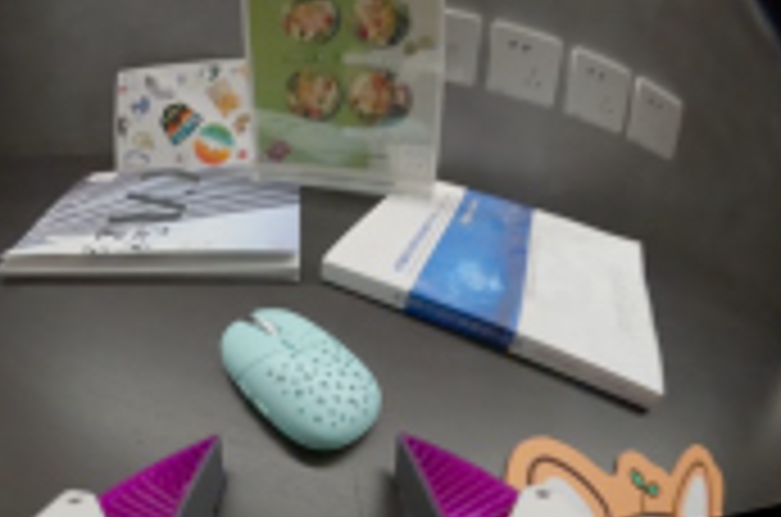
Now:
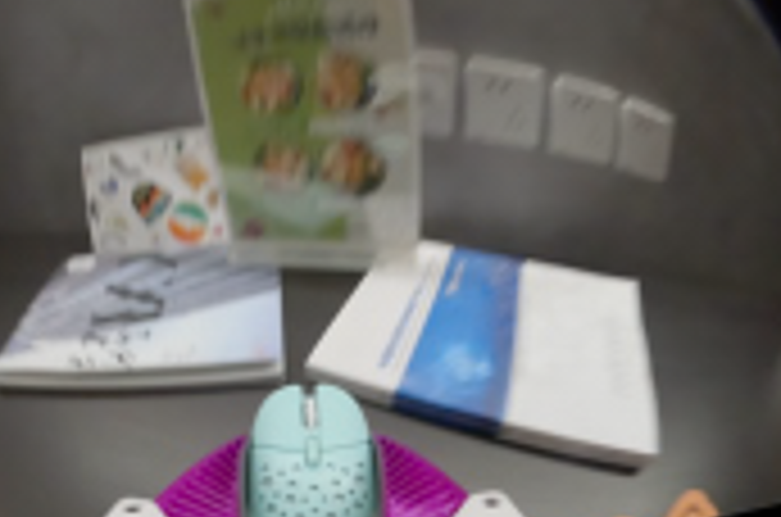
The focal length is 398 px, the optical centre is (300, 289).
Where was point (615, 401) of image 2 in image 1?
[623, 344]
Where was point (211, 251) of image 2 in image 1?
[233, 171]
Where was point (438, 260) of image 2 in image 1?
[452, 197]
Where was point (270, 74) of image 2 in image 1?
[311, 9]
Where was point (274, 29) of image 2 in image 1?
out of view
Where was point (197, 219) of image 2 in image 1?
[223, 142]
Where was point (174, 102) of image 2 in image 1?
[213, 35]
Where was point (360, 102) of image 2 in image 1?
[393, 40]
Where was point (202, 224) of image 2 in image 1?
[227, 147]
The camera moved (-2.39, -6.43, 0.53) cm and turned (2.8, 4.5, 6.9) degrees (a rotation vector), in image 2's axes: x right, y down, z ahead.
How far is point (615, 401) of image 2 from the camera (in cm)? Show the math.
Same point in image 1: (623, 344)
Lens distortion: too large to triangulate
Depth ≈ 22.5 cm
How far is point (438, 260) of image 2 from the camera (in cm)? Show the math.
Same point in image 1: (452, 197)
Lens distortion: too large to triangulate
Depth ≈ 40.3 cm
